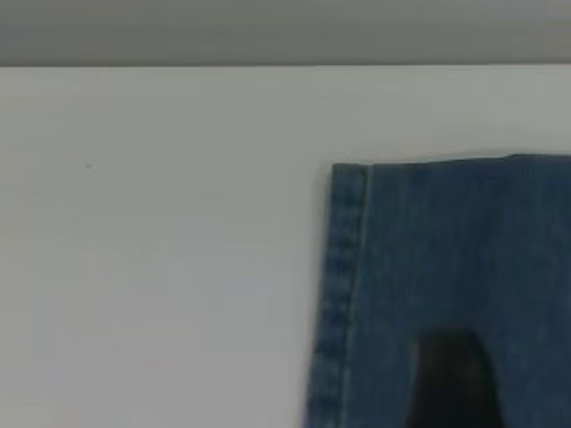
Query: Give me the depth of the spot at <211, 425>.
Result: 0.475 meters
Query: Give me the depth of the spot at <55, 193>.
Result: 0.525 meters
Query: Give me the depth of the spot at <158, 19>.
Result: 0.604 meters
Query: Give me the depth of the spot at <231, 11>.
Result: 0.600 meters
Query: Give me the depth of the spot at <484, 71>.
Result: 0.571 meters
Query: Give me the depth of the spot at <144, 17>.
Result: 0.602 meters
